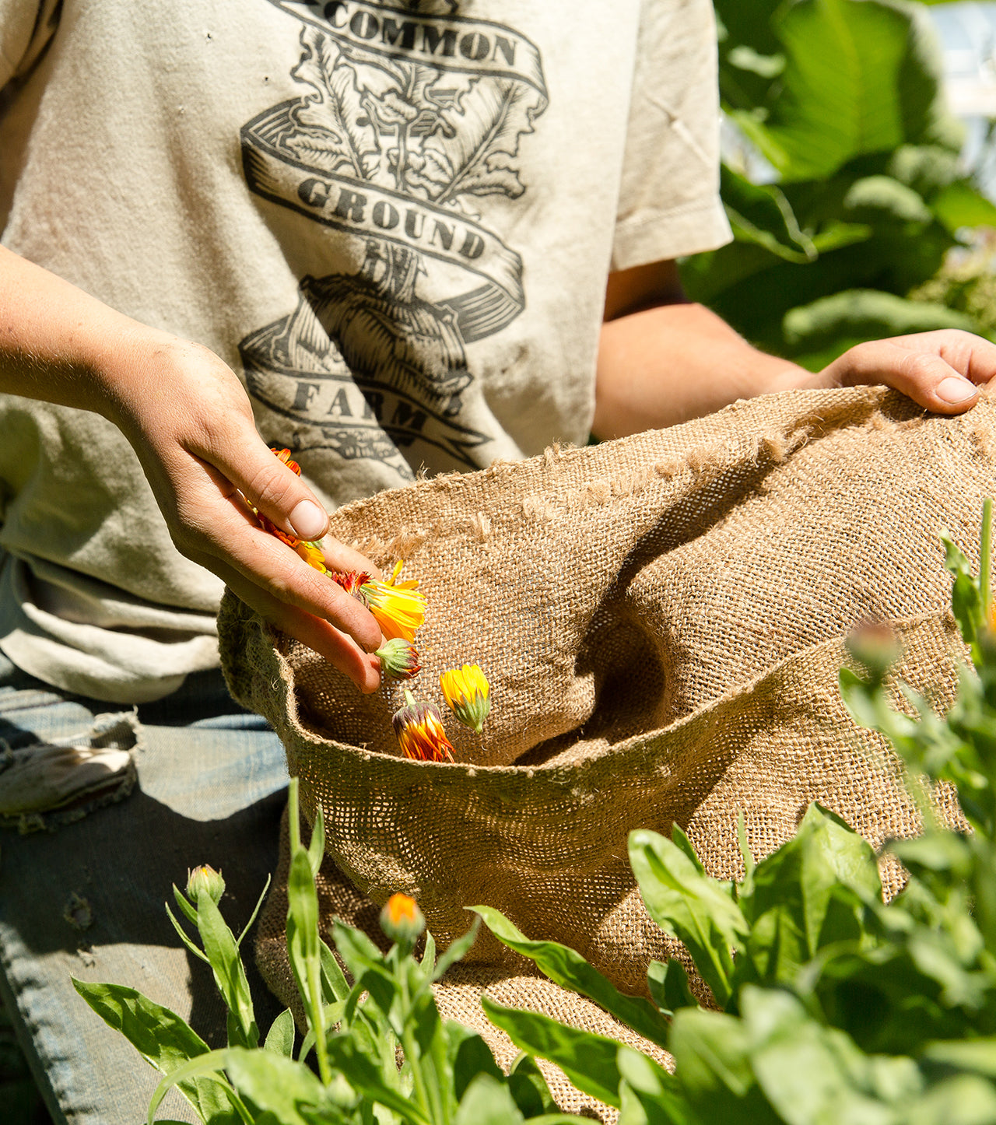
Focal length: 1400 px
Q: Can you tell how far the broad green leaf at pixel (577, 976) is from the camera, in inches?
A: About 21.5 inches.
